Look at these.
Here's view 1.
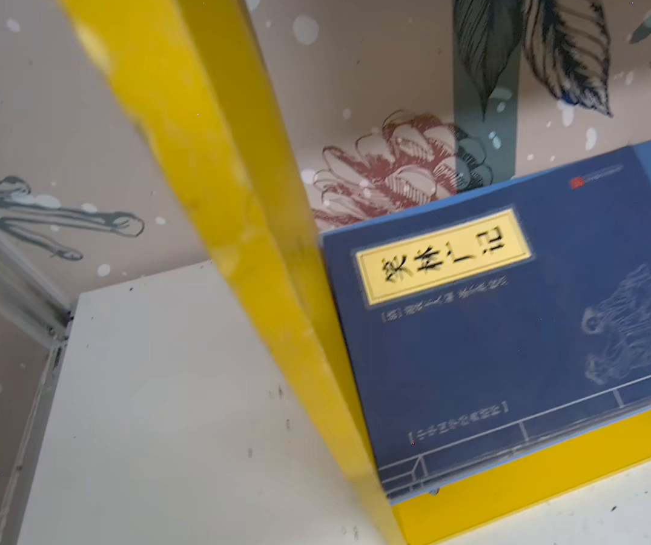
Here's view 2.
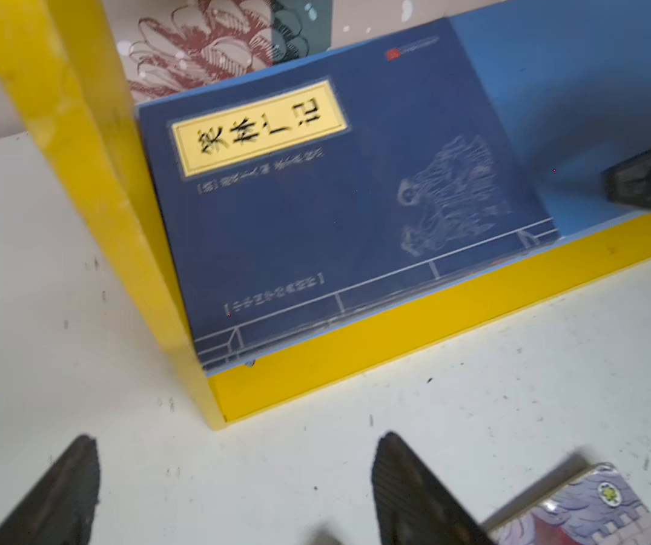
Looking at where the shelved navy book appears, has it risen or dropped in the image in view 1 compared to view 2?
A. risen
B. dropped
B. dropped

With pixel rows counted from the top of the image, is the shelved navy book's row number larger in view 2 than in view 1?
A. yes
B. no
B. no

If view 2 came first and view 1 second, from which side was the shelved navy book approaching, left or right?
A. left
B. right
A. left

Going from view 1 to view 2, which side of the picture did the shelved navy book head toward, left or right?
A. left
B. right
A. left

